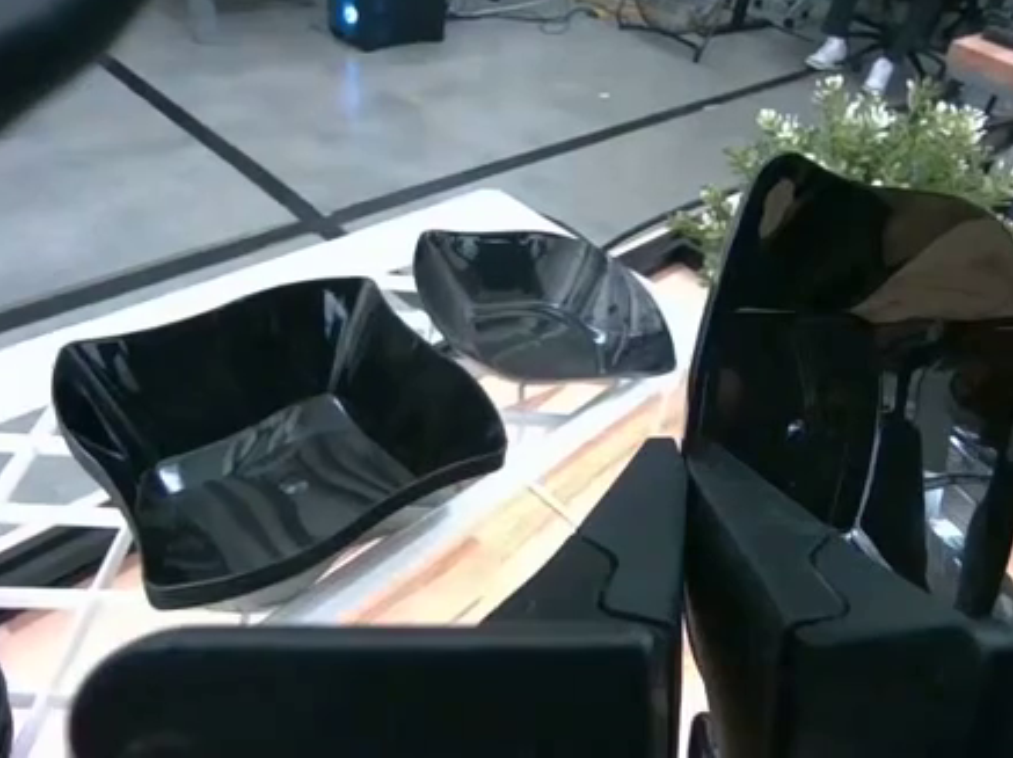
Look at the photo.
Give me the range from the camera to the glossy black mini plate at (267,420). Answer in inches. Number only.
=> 8.8
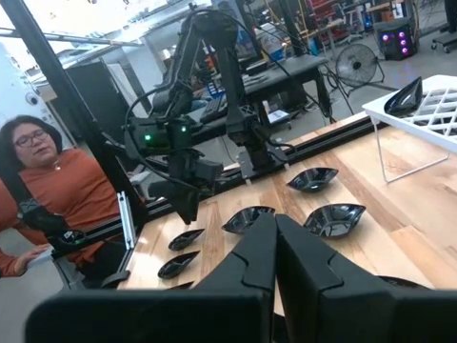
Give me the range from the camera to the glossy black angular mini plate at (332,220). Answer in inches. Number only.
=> 20.3
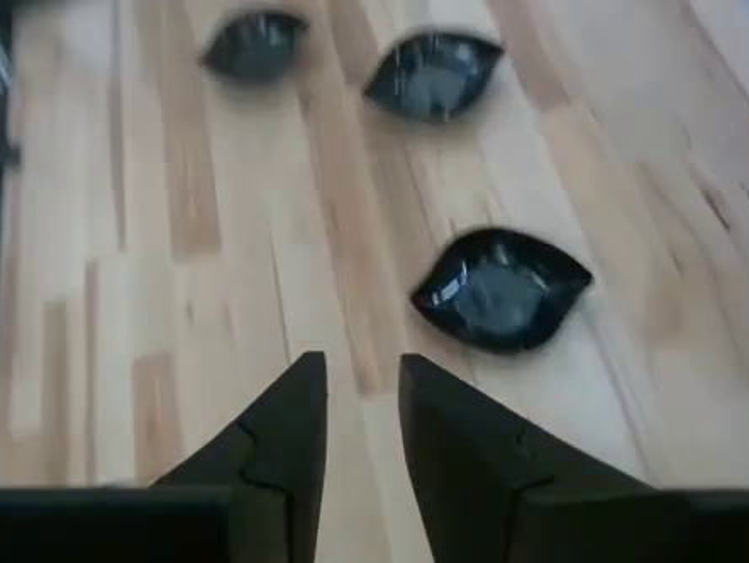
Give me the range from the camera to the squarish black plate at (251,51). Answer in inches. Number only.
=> 19.2
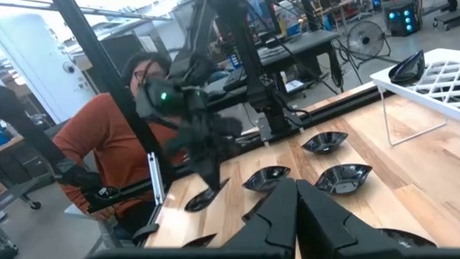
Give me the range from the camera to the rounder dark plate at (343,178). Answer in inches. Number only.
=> 19.9
